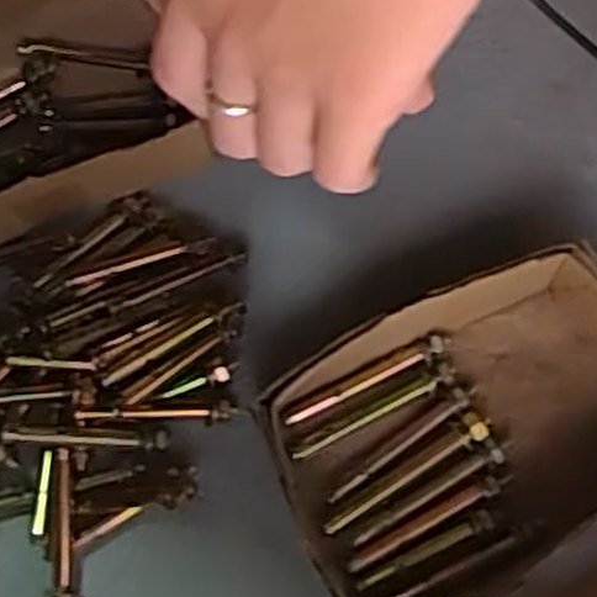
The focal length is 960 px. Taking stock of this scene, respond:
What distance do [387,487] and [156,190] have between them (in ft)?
0.806

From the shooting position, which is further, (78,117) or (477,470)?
(78,117)

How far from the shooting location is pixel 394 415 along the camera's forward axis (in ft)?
1.971

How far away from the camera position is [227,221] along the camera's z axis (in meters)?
0.645

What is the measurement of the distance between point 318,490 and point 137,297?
163 millimetres

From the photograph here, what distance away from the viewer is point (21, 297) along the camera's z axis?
63.1 centimetres

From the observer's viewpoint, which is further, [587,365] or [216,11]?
[587,365]

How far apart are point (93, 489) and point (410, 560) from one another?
19.6cm

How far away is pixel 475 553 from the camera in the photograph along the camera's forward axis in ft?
1.887

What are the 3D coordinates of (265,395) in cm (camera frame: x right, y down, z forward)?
(-1.8, 5.5, 55.8)

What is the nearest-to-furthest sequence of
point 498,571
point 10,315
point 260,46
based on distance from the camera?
1. point 260,46
2. point 498,571
3. point 10,315

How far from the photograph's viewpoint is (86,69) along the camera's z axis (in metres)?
0.662

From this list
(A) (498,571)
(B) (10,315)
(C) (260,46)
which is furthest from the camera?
(B) (10,315)

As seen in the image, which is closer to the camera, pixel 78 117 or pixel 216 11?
pixel 216 11

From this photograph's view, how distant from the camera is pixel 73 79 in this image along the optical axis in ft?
2.169

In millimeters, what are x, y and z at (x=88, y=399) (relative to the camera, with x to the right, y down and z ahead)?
(-126, 60, 589)

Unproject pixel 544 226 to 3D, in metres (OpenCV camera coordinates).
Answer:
(0.168, -0.049, 0.652)

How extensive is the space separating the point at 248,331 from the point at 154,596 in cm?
16.9

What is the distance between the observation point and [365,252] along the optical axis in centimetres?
65.4

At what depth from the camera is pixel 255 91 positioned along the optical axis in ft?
0.873

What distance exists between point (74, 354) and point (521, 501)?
0.922 feet

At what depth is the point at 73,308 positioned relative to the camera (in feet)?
1.964

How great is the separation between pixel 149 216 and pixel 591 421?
30.8 cm
